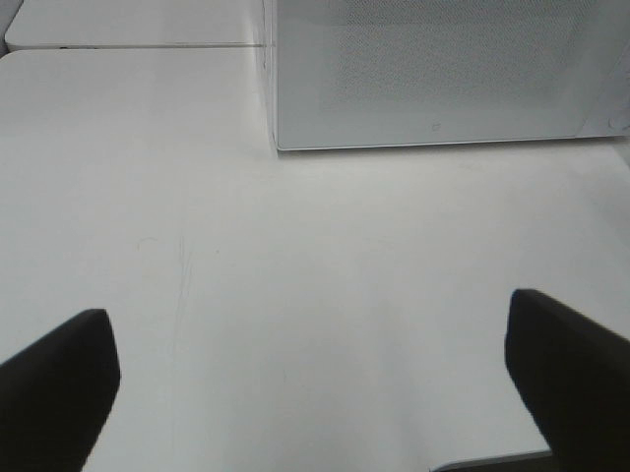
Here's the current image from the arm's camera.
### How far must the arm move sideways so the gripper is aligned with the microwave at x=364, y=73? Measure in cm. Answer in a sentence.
My estimate is 5.4 centimeters right.

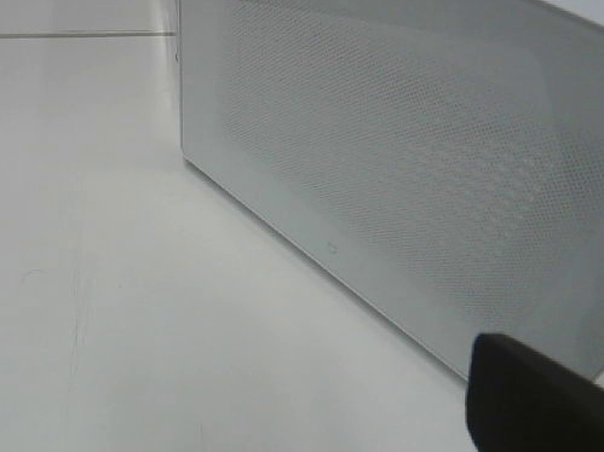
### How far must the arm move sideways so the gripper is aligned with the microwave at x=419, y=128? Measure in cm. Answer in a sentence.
My estimate is 10.5 centimeters right.

